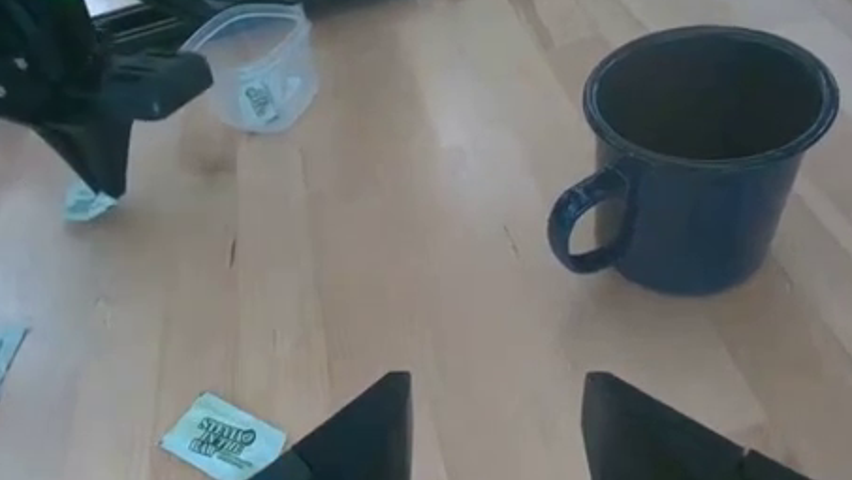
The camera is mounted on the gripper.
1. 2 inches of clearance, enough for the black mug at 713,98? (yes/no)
no
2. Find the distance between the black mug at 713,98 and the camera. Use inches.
12.0 inches
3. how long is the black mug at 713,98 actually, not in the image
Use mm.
128 millimeters
